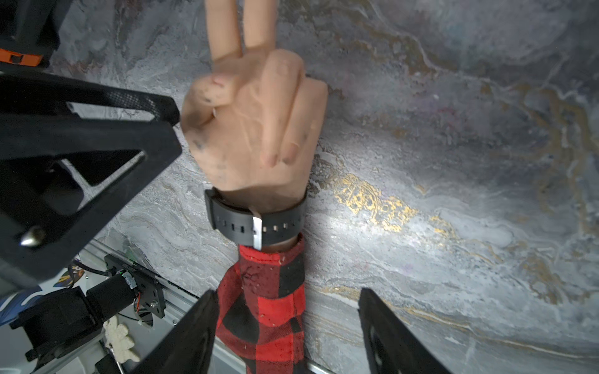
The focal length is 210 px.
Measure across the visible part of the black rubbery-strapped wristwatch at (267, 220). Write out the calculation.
Physical span ~ 6.6 cm
Endpoints: (208, 217), (303, 223)
Span in pixels = sqrt((303 - 208)**2 + (223 - 217)**2) = 95 px
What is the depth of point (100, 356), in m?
0.62
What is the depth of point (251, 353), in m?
0.19
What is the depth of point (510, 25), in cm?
11.0
